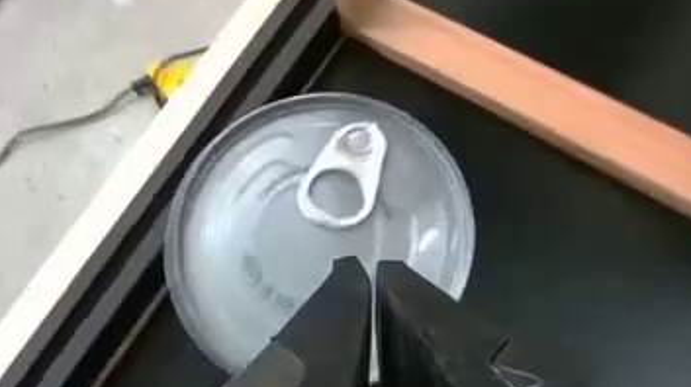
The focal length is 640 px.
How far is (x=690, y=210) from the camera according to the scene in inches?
7.67

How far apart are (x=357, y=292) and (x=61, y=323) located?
0.461 ft

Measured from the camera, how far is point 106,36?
4.139 ft

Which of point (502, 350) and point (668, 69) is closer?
point (502, 350)

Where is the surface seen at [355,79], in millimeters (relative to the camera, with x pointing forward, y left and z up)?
(224, -3, 41)

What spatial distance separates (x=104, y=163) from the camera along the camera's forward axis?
46.41 inches

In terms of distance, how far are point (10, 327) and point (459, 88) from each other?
0.165m

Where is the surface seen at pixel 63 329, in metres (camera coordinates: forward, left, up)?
(0.194, 0.088, -0.042)

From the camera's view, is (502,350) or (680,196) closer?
(502,350)

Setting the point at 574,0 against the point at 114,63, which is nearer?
the point at 574,0

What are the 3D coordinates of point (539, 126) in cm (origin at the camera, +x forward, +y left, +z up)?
(20.5, -6.2, 2.2)

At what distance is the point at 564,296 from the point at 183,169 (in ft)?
0.412

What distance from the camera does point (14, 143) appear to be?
1212 millimetres

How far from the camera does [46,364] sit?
7.52 inches

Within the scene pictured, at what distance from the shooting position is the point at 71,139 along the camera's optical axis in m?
1.202

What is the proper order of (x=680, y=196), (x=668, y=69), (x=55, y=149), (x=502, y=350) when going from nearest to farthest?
(x=502, y=350)
(x=680, y=196)
(x=668, y=69)
(x=55, y=149)

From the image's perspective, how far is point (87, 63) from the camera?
1.248 m

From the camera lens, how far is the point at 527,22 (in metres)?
0.227

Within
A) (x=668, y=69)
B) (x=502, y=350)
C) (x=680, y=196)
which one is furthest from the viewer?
(x=668, y=69)

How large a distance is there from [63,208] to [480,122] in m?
1.105

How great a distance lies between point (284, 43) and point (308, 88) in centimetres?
1.8

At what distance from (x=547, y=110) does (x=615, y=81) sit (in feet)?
0.104

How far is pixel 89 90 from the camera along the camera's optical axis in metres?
1.229
